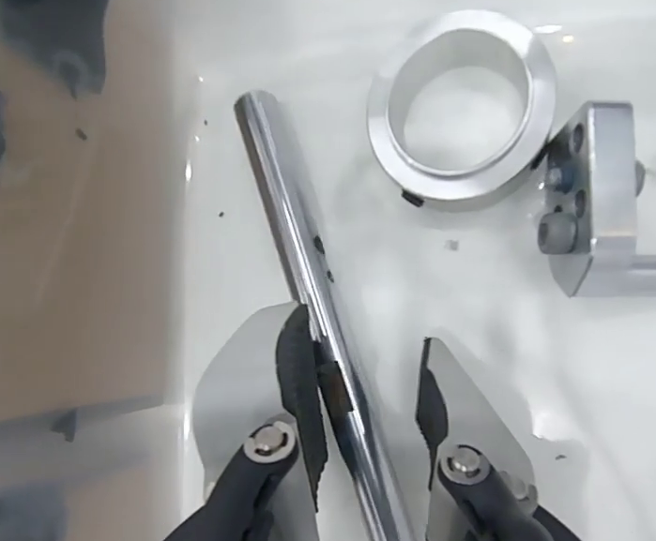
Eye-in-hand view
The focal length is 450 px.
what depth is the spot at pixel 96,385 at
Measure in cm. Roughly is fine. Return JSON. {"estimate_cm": 13}
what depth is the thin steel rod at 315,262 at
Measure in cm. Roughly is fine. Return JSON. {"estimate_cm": 13}
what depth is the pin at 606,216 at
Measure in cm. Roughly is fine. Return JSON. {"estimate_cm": 9}
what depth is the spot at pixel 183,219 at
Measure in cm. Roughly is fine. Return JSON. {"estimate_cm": 16}
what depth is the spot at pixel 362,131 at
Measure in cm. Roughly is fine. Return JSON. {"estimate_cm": 14}
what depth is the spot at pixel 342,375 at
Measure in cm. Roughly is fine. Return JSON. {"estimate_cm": 12}
